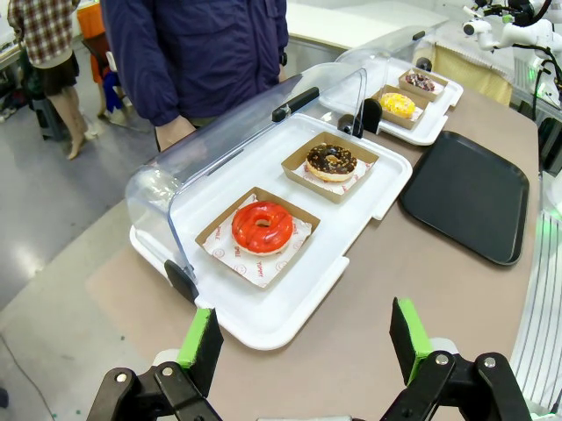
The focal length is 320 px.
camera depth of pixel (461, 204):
55.2 centimetres
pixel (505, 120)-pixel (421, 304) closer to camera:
pixel (421, 304)
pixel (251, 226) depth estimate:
46.1 centimetres
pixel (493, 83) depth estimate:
147.4 centimetres
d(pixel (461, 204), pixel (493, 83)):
149.7 centimetres
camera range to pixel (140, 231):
44.3 centimetres
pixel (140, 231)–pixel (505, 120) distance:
103.5 centimetres
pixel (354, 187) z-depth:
54.9 centimetres
